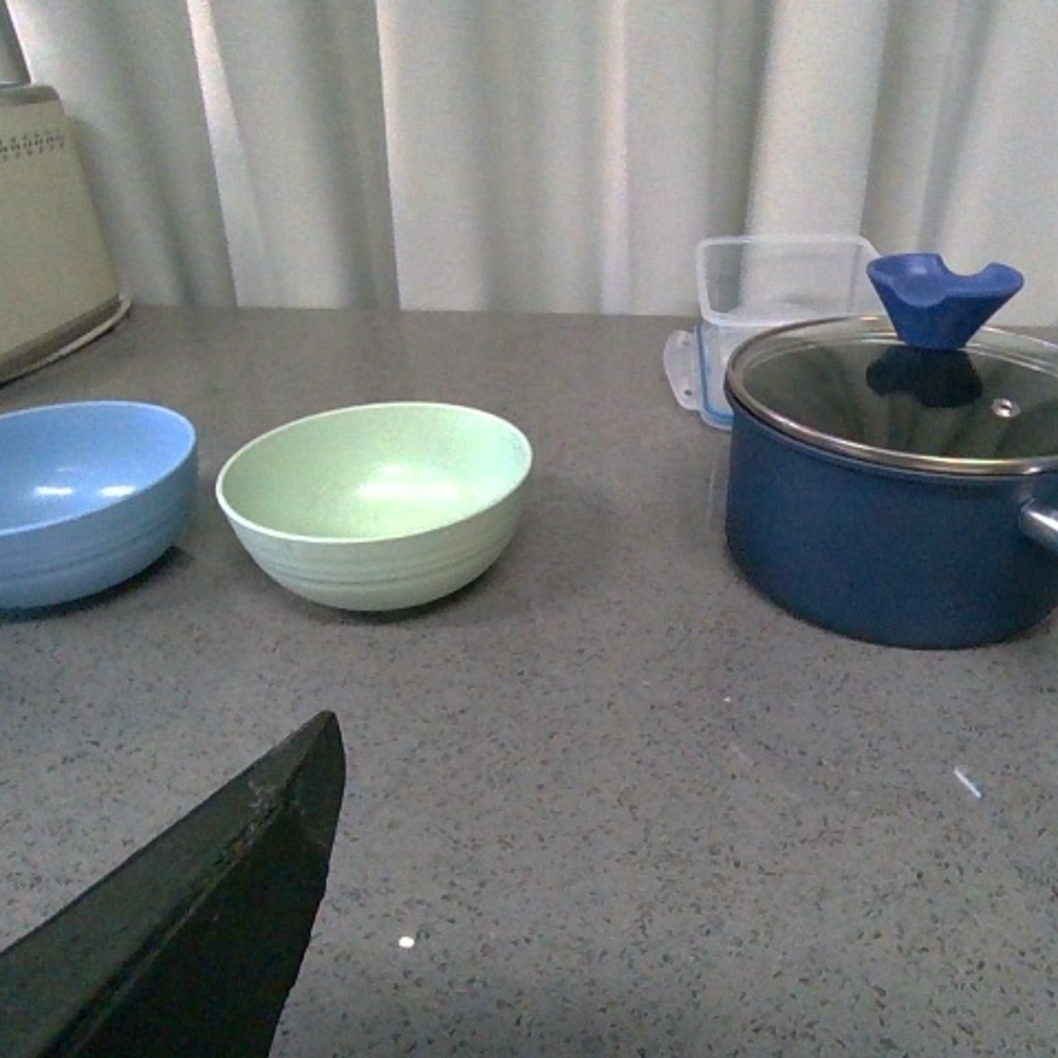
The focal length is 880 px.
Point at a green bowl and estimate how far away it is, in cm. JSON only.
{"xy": [373, 505], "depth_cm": 43.8}
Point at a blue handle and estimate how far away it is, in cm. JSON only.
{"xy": [935, 307], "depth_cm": 34.3}
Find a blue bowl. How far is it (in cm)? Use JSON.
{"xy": [20, 541], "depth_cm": 33.8}
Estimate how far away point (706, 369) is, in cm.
57.7
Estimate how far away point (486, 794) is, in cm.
29.5
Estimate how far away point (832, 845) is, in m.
0.28
